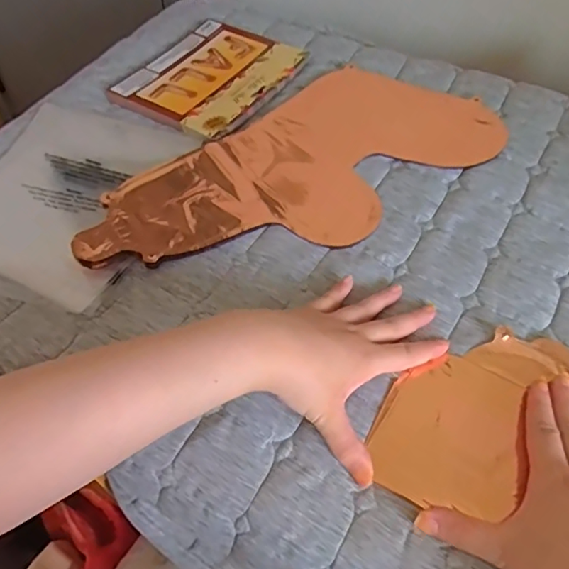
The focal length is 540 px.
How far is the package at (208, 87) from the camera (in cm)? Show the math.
Endpoints: (107, 92), (307, 52)
Real span ≈ 24.9 cm
Apparent span = √((307 − 107)² + (92 − 52)²) = 204 px
Depth = focal length × real span ÷ apparent span = 540 × 24.9 ÷ 204 = 65.9 cm
